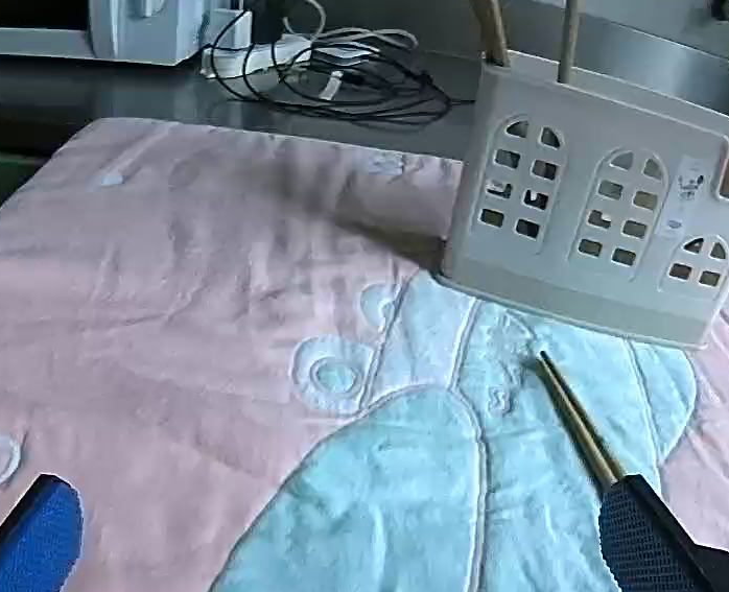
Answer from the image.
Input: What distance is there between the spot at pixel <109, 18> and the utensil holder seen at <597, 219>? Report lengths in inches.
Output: 23.7
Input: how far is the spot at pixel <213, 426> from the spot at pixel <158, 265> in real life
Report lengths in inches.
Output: 5.2
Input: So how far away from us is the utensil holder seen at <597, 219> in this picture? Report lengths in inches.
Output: 14.0
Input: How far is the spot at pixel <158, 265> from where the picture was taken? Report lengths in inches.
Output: 14.6
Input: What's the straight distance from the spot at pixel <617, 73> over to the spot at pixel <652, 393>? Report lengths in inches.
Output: 33.3
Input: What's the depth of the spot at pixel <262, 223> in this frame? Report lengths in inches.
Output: 16.9
